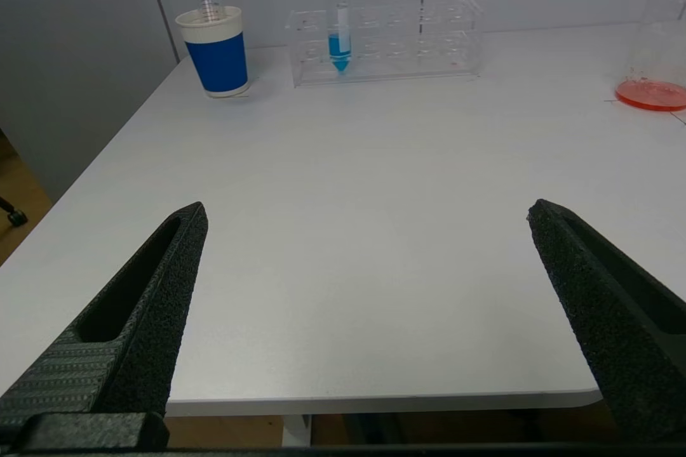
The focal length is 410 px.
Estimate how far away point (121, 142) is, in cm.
45.2
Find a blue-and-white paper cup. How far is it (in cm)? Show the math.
Location: (213, 39)
Edges: (191, 56), (243, 49)
Span in the image = sqrt((243 - 191)^2 + (56 - 49)^2) = 52 px
Physical span ≈ 6.2 cm
Depth = focal length * physical span / span in the image = 410 * 6.2 / 52 = 48.9 cm
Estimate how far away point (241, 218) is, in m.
0.337
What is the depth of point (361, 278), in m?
0.277
